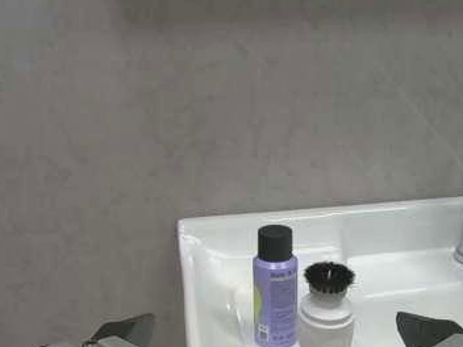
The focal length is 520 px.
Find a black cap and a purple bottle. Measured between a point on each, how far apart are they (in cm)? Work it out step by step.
Black cap: pixel (275, 237), depth ≈ 49.2 cm
Purple bottle: pixel (275, 266), depth ≈ 49.4 cm
Gap in the image plane ≈ 2.8 cm
Depth gap = 49.4 - 49.2 = 0.2 cm
Total distance = sqrt(gap in the image plane^2 + depth gap^2) = sqrt(2.8^2 + 0.2^2) = 2.8 cm
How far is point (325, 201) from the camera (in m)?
0.717
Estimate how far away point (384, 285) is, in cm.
65.6
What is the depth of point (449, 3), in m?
0.656
